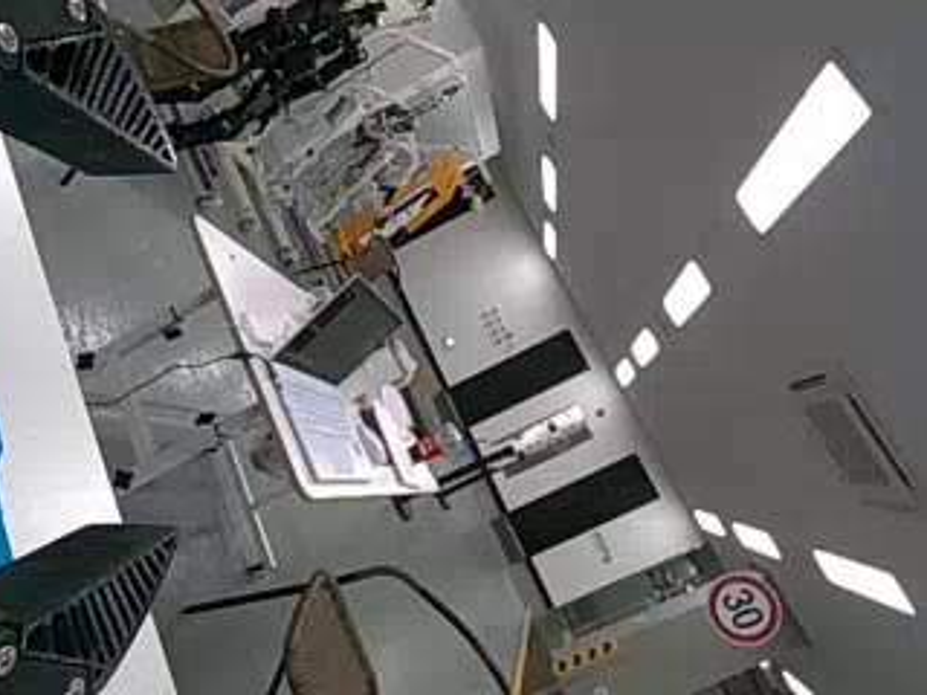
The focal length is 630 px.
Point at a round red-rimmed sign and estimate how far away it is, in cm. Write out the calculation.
Position in the image: (743, 600)
Opposite edges: (745, 571), (745, 644)
Size in pixels = 644 - 571 = 73 px
True size ≈ 47.4 cm
Depth = focal length · true size / size in pixels = 630 · 47.4 / 73 = 409.1 cm
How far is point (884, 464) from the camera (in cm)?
338.6
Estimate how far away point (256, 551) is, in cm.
229.3
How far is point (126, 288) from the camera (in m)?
2.39
